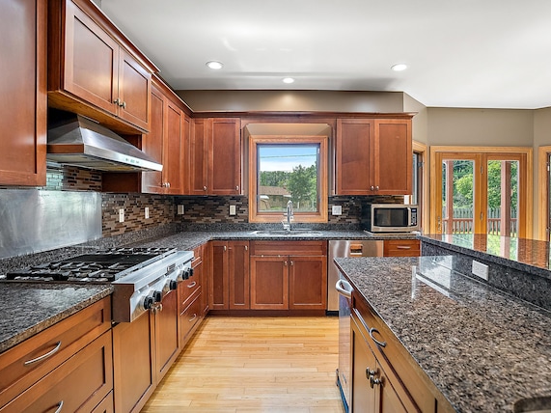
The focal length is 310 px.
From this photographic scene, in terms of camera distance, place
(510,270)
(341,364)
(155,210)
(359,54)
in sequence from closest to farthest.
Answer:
(510,270) → (341,364) → (359,54) → (155,210)

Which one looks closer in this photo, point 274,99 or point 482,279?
point 482,279

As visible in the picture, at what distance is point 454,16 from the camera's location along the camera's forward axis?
2210 millimetres

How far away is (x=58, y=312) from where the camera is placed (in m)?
1.13

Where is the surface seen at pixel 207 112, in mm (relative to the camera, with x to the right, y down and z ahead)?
(-751, -1052, 3463)

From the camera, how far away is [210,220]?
150 inches

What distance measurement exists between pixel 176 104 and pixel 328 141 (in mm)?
1725

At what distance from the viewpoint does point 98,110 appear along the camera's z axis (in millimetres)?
1768

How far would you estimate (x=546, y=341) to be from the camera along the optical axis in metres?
0.79

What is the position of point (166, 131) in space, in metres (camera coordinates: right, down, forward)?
(-0.97, -0.67, 2.80)

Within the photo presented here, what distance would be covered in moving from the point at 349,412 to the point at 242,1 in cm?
259

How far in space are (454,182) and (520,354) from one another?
406 centimetres

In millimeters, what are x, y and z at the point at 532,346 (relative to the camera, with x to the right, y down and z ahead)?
(659, 360, 761)

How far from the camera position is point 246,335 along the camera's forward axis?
285 centimetres

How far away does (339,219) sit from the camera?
3.77 meters

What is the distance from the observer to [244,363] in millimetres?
2375

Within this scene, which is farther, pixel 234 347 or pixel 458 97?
pixel 458 97

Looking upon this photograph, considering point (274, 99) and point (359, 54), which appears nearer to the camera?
point (359, 54)

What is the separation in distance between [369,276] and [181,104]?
8.55 feet

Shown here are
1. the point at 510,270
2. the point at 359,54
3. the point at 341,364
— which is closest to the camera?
the point at 510,270

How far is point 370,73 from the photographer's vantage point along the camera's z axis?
127 inches

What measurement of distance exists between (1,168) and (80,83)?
613mm

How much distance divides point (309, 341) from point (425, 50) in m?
2.81
